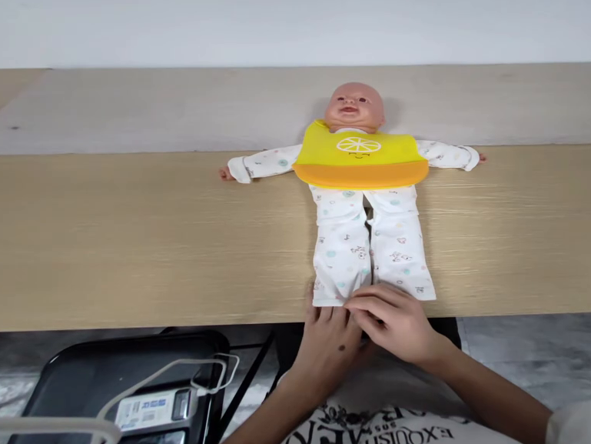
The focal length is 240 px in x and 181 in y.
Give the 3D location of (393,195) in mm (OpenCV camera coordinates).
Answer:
(140, -50, 327)

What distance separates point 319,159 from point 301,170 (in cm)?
3.7

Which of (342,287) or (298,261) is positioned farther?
(298,261)

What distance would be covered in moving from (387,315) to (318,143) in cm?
35.4

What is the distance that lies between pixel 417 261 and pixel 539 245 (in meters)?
0.22

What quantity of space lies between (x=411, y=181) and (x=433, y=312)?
9.96 inches

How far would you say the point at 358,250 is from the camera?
0.33 meters

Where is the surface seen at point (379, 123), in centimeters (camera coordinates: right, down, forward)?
(15.0, -24.2, 40.2)

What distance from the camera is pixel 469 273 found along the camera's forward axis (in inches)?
12.51

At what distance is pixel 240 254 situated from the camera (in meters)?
0.44

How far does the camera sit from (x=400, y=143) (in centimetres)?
36.4

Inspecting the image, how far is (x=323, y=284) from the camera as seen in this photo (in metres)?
0.34

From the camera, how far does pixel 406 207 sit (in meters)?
0.32

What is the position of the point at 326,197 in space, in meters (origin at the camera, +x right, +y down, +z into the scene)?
(0.046, -0.047, 0.357)

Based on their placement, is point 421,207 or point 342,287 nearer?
point 342,287

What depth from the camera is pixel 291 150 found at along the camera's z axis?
46.6 cm

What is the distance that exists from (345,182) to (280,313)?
0.26 m

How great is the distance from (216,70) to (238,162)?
1.711ft

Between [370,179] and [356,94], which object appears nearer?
[370,179]

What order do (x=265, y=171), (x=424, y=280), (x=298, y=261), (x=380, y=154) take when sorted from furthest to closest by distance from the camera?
(x=265, y=171) → (x=298, y=261) → (x=380, y=154) → (x=424, y=280)

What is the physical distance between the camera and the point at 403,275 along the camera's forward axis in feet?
1.01

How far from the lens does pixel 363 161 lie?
1.150ft

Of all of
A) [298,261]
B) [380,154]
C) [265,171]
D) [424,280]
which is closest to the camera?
[424,280]
